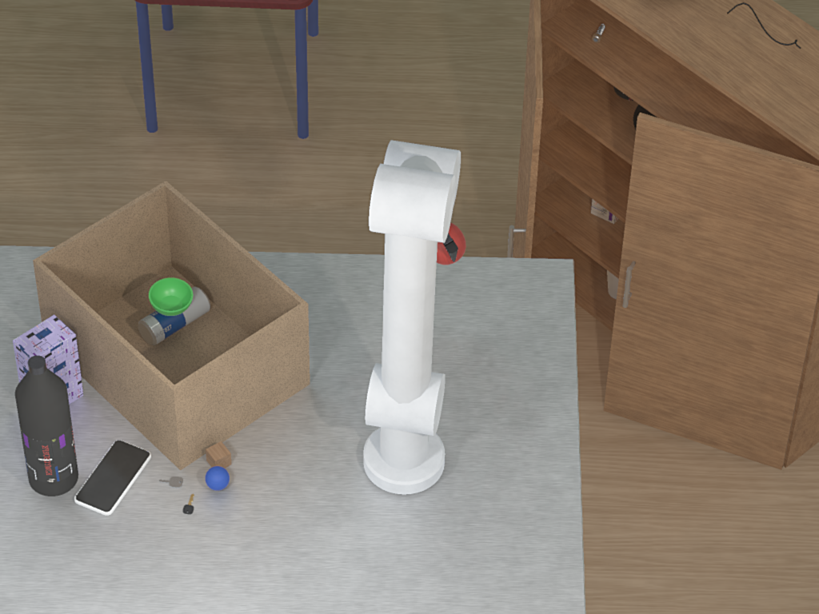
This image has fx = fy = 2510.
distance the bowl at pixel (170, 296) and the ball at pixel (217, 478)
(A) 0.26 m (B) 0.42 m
B
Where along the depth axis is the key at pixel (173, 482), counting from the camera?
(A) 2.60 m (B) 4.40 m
B
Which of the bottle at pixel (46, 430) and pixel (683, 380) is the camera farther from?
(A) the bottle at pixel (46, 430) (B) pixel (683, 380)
B
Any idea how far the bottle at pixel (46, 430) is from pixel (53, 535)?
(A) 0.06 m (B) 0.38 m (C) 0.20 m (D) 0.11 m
C
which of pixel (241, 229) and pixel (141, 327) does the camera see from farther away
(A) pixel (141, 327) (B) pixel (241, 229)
B
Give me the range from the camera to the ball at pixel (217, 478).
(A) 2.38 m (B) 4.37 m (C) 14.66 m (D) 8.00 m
B
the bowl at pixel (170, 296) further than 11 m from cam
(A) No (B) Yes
A
